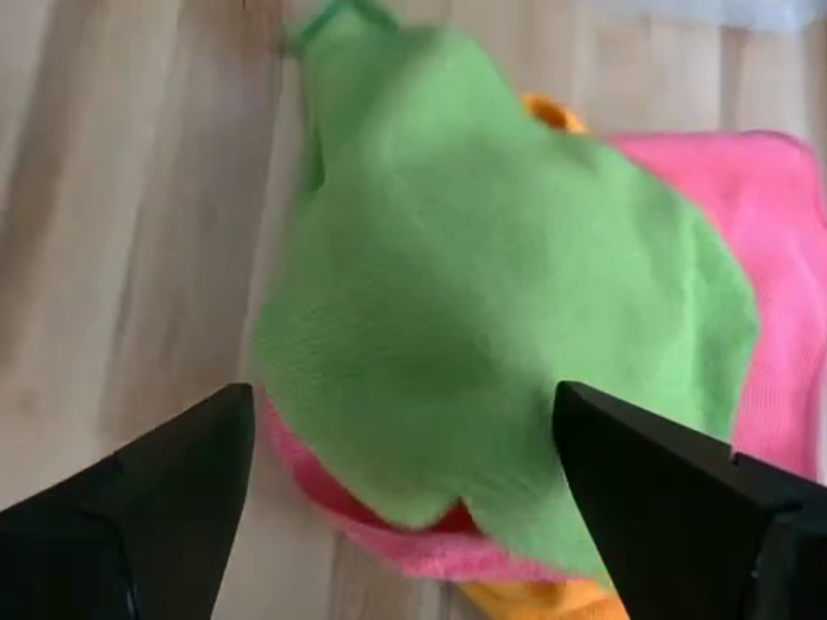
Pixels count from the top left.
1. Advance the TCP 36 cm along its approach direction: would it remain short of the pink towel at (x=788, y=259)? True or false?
false
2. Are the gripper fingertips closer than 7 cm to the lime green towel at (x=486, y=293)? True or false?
true
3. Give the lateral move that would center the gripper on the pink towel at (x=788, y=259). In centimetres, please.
right: 18.9 cm
